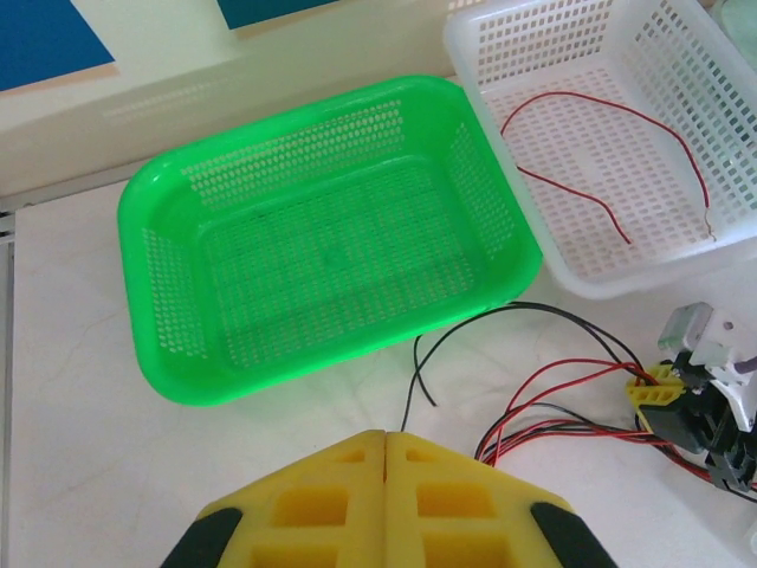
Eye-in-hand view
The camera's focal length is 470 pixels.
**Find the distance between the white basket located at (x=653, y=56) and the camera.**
53.1 cm, roughly.

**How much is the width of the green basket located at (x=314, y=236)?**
Approximately 36.3 cm.

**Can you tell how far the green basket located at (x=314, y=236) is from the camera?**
The green basket located at (x=314, y=236) sits about 53.3 cm away.

